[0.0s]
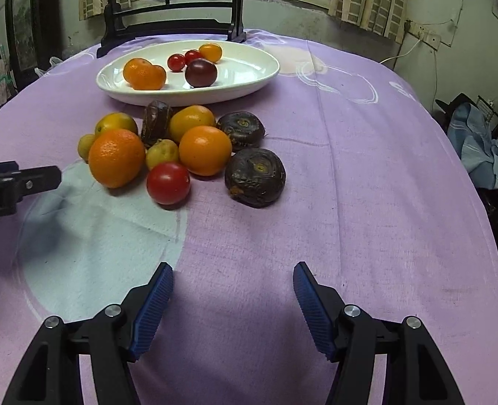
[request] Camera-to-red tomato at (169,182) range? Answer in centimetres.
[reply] 13.8
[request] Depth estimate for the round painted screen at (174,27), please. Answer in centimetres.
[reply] 40.3
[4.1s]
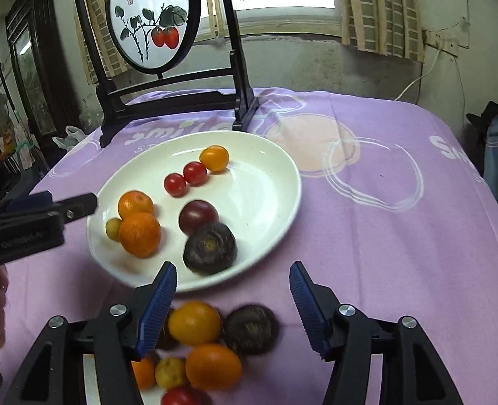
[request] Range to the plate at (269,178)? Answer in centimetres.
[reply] 27.8
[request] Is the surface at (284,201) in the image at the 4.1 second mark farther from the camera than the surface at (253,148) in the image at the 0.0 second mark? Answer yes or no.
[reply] yes
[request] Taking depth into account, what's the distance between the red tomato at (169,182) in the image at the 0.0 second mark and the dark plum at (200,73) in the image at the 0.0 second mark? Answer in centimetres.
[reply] 16.5
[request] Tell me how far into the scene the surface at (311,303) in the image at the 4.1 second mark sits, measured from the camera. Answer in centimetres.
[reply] 8.5
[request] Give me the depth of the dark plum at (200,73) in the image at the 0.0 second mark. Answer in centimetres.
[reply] 22.9
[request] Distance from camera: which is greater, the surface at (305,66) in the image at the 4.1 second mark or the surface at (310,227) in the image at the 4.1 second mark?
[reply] surface at (305,66) in the image at the 4.1 second mark
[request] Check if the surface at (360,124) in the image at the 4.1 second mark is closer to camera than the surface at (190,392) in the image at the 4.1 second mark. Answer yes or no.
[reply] no
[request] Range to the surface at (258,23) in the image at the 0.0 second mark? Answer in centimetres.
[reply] 83.5
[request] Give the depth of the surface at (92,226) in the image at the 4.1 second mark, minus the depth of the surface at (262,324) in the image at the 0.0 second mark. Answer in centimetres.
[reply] 10.7
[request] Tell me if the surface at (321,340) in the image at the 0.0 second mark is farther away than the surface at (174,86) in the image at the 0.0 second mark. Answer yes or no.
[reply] no
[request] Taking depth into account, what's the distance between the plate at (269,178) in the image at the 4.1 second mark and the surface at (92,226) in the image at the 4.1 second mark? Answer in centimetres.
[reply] 22.4
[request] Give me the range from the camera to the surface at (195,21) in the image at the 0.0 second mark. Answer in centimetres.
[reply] 39.1
